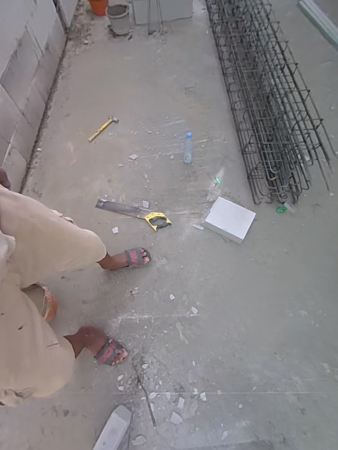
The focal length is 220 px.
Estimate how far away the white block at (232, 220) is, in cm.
138.3
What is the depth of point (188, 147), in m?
1.506
